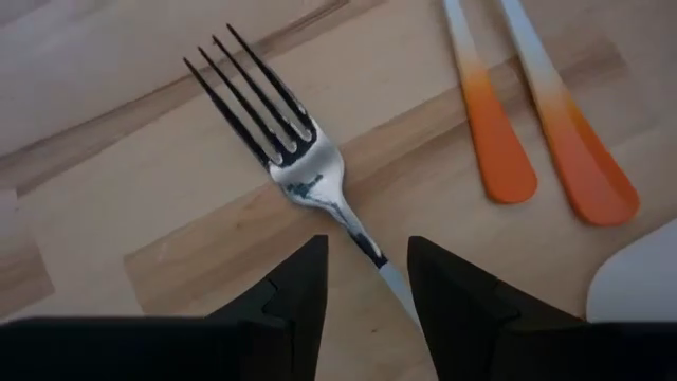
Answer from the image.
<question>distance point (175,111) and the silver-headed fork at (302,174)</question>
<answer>Looks like 5.7 centimetres.</answer>
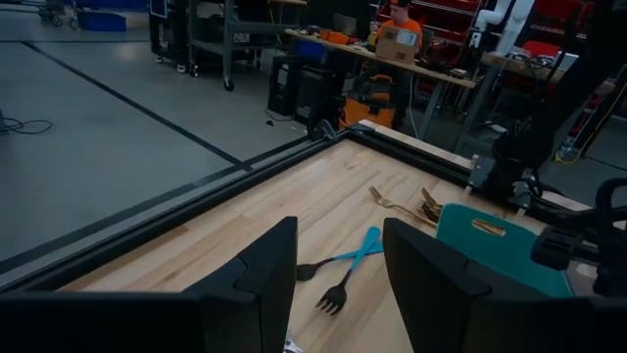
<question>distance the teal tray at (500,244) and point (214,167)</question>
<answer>Looks like 196.2 centimetres.</answer>
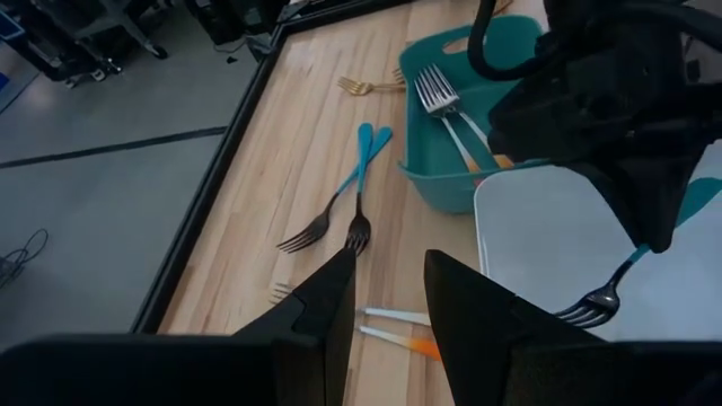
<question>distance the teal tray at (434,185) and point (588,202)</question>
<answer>Looks like 12.5 centimetres.</answer>
